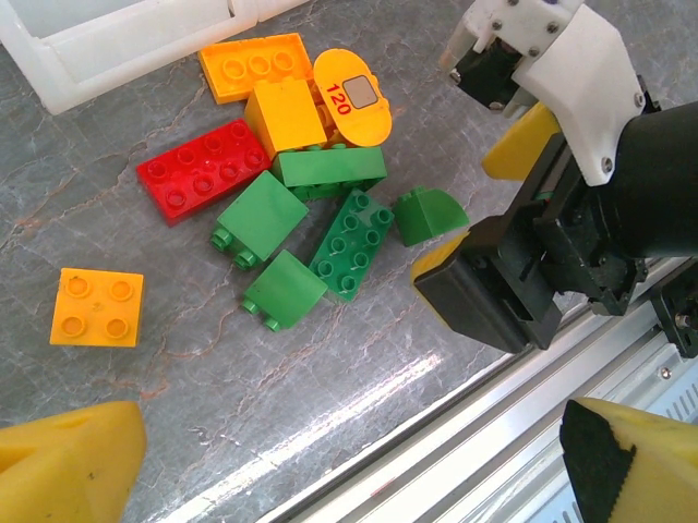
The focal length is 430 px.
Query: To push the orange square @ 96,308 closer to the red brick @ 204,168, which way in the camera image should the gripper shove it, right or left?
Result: Right
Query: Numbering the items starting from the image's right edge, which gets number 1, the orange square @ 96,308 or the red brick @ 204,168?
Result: The red brick
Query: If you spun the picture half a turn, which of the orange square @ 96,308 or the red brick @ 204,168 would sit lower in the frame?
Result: The red brick
